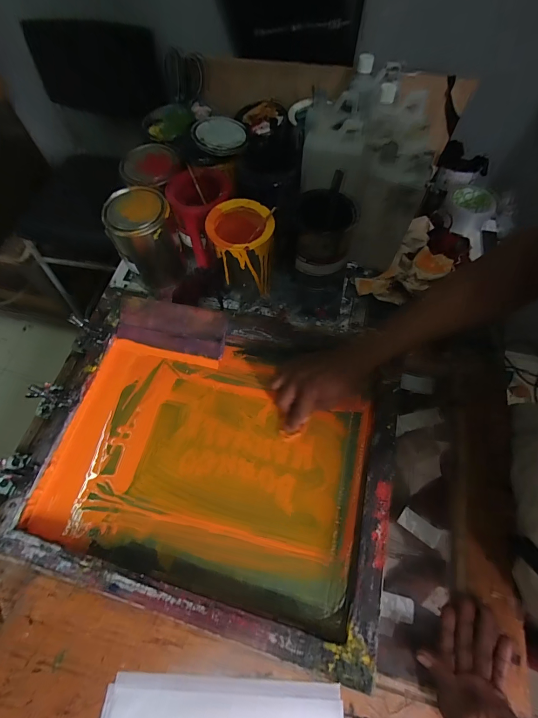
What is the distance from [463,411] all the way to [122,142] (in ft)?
3.713

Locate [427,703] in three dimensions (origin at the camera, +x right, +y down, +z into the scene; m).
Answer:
(0.185, 0.402, 0.384)

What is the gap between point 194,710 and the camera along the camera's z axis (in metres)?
0.386

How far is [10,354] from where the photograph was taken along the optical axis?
1.449 m

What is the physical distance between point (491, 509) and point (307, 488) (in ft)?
0.890

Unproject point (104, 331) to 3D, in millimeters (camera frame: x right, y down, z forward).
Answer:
(-281, -47, 564)

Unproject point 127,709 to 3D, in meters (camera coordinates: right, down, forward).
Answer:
(-0.166, 0.411, 0.387)

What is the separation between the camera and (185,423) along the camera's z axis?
20.22 inches

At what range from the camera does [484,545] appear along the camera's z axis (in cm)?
45.5

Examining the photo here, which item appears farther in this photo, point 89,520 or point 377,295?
point 377,295

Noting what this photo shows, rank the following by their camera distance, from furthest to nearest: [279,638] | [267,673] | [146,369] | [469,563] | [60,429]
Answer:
[146,369] > [60,429] > [469,563] > [267,673] > [279,638]

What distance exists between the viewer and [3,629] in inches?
16.74

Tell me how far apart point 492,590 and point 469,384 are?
29.4 cm

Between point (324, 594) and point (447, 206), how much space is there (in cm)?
76.2

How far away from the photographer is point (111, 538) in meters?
0.453

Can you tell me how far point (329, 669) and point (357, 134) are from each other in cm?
71.1

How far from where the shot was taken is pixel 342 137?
532 millimetres

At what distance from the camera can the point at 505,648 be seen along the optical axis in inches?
15.47

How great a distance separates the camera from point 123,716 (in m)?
0.384

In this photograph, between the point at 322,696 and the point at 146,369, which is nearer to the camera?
the point at 322,696

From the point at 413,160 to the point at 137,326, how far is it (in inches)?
19.76

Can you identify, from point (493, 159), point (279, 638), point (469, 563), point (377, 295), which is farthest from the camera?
point (493, 159)

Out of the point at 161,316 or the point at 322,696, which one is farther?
the point at 161,316
